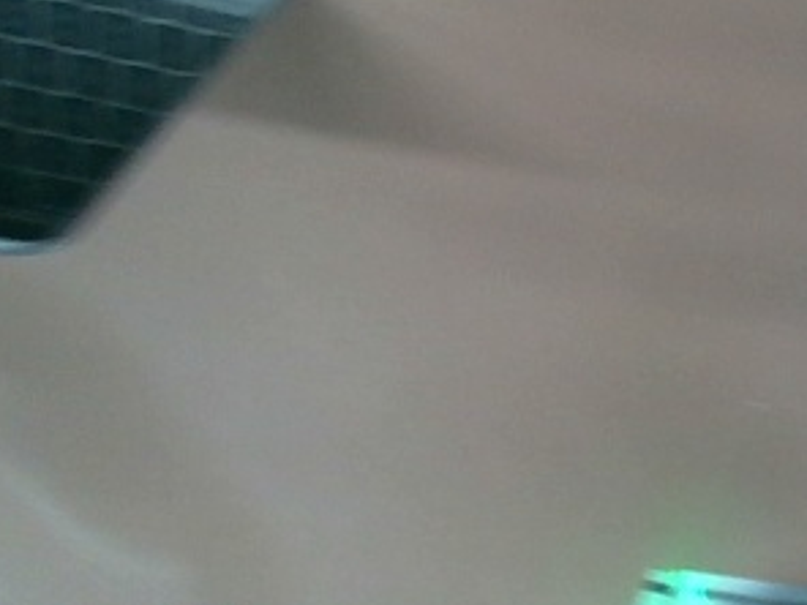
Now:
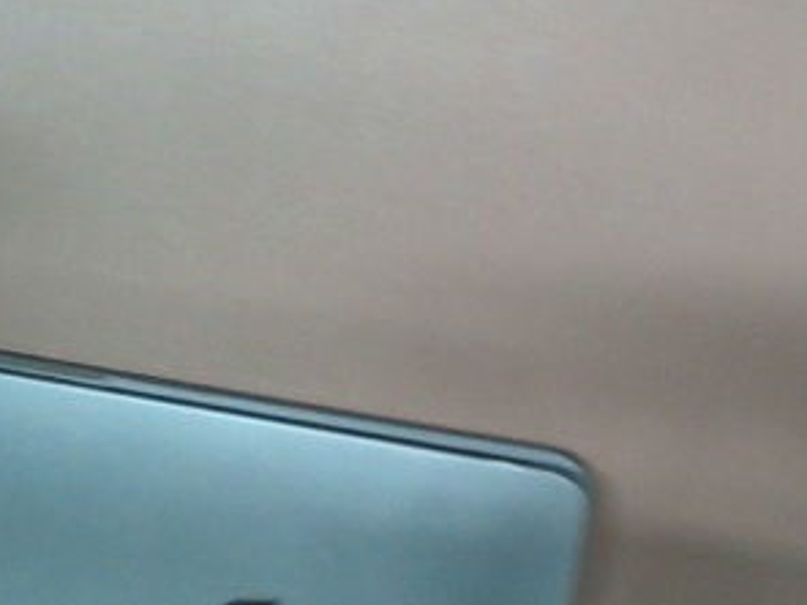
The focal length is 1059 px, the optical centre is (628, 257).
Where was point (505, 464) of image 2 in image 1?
out of view
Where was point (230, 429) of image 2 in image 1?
out of view
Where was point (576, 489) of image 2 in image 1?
out of view
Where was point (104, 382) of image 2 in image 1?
out of view
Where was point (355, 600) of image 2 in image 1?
out of view
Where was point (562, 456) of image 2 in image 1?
out of view
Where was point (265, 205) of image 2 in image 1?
out of view
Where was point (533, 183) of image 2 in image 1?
out of view
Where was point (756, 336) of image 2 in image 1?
out of view
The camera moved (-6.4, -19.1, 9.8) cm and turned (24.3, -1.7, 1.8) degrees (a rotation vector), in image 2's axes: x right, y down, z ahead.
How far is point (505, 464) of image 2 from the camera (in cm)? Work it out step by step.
Same point in image 1: out of view, so can't triangulate
Depth ≈ 27.1 cm
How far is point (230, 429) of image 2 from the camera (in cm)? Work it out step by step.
Same point in image 1: out of view, so can't triangulate
Depth ≈ 26.7 cm
